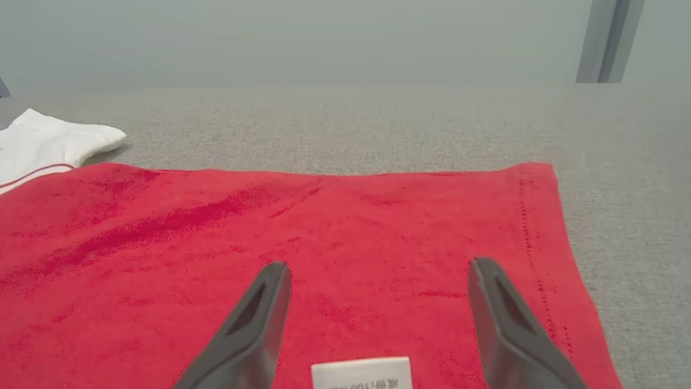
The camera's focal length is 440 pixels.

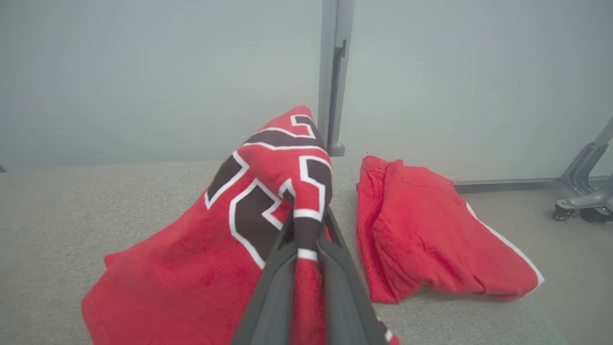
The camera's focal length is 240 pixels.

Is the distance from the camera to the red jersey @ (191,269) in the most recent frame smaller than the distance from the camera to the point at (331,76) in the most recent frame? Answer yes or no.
Yes.
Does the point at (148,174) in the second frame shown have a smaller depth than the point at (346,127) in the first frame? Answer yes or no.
No.
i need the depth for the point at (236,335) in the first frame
8.3 centimeters.
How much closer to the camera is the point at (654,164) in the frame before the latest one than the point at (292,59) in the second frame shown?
32.1 centimeters.
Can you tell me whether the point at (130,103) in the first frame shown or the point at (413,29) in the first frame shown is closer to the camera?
The point at (130,103) in the first frame shown.
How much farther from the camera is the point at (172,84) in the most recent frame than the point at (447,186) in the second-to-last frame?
34.0 centimeters.
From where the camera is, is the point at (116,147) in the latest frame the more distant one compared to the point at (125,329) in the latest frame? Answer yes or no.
Yes.
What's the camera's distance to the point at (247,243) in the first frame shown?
20.5 centimeters.
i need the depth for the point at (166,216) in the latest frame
27.5 centimeters.
